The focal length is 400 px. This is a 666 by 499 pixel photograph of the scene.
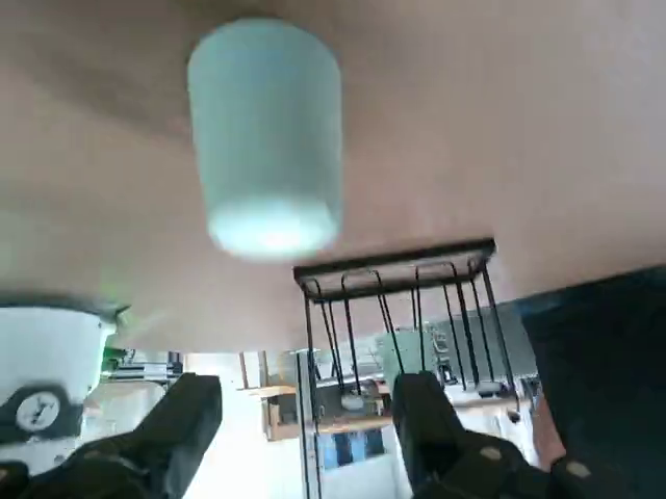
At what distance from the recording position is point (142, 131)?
0.223m

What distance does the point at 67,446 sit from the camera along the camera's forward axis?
43.5 cm

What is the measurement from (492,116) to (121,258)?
33.8cm

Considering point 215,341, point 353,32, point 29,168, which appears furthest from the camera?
point 215,341

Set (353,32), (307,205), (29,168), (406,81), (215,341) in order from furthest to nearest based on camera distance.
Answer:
(215,341), (29,168), (406,81), (353,32), (307,205)

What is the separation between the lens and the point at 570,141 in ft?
0.925

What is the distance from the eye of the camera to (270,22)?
0.556 feet

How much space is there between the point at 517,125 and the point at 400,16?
122 millimetres

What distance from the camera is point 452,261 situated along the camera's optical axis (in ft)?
1.496

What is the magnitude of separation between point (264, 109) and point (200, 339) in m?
0.690

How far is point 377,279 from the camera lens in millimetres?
515

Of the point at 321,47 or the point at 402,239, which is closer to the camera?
the point at 321,47

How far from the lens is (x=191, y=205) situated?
0.302m

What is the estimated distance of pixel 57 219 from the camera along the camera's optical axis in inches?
11.79

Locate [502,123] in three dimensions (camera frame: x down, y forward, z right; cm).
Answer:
(-8.3, 25.4, 10.5)

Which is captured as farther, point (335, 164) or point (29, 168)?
point (29, 168)

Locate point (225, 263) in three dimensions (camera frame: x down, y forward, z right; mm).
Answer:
(10, 421, -116)

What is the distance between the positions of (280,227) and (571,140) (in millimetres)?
234

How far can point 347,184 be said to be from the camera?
11.83 inches

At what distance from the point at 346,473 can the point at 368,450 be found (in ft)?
0.978

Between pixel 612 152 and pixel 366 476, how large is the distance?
13.495ft

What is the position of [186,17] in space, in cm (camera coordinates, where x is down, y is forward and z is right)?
(-9.7, 16.4, -6.1)
